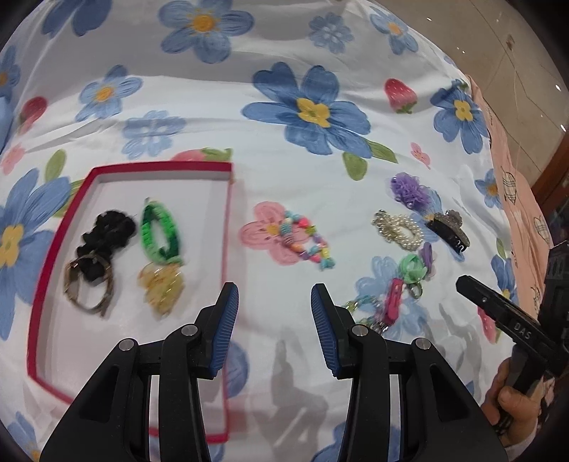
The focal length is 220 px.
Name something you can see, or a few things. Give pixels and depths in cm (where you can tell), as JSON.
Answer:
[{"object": "watch", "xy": [89, 284], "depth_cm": 16.5}, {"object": "green bracelet", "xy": [160, 231]}, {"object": "pink cover", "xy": [519, 199]}, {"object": "purple scrunchie", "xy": [409, 186], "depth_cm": 31.8}, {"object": "black scrunchie", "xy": [110, 227], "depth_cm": 19.3}, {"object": "pink clip", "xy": [392, 297], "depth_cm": 21.7}]

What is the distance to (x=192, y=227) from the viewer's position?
0.749 feet

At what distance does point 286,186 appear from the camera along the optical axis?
28.4 centimetres

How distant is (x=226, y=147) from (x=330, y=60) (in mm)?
337

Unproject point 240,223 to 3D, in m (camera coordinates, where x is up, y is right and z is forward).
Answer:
(0.012, -0.038, 0.242)

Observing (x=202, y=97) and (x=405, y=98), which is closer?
(x=202, y=97)

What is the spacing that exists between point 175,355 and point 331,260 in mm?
199

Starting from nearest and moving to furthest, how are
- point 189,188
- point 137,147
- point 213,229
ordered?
point 213,229
point 189,188
point 137,147

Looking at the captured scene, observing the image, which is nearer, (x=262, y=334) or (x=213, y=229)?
(x=262, y=334)

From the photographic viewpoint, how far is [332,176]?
1.017 ft

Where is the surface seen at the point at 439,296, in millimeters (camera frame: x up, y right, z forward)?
(-87, 230, 233)

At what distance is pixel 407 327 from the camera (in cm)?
20.3

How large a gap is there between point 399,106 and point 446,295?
0.486 meters

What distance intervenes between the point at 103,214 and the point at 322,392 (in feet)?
0.956

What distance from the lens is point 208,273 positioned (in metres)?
0.202

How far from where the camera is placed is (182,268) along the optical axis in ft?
0.656

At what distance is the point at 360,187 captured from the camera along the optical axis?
1.028 feet

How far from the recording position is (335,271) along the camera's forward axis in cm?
22.8
